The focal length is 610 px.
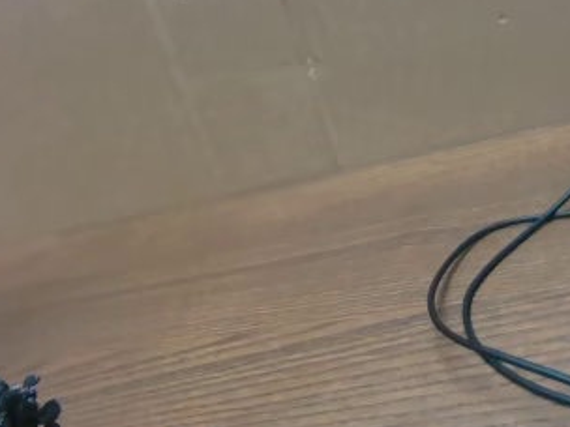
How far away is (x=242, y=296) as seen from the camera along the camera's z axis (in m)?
0.505

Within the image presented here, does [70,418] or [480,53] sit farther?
[480,53]

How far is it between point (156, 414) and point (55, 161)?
0.434 meters

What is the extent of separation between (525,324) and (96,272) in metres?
0.449

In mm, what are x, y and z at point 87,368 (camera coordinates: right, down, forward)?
(-154, 121, 493)

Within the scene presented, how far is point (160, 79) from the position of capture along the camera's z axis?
2.175ft

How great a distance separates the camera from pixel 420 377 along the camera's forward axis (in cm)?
35.4

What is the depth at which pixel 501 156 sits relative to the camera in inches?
21.99

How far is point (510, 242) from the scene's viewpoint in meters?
0.433

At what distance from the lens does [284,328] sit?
44.6cm

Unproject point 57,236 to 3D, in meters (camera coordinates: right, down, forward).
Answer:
(-0.284, 0.029, 0.789)

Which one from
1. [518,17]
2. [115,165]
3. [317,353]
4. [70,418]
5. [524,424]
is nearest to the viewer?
[524,424]

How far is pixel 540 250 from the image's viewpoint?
415 millimetres

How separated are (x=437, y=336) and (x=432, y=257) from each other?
9.1 cm

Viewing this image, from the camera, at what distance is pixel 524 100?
57.2cm

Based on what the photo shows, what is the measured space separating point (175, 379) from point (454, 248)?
0.738ft

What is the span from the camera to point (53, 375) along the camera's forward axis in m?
0.503

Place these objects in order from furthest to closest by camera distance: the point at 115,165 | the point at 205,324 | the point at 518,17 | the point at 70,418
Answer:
the point at 115,165, the point at 518,17, the point at 205,324, the point at 70,418

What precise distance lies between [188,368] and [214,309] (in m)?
0.064

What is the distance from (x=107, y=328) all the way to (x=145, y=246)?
0.469ft

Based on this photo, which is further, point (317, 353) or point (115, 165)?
point (115, 165)

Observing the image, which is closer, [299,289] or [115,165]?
[299,289]

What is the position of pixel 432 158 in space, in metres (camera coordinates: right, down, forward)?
(0.150, -0.056, 0.608)
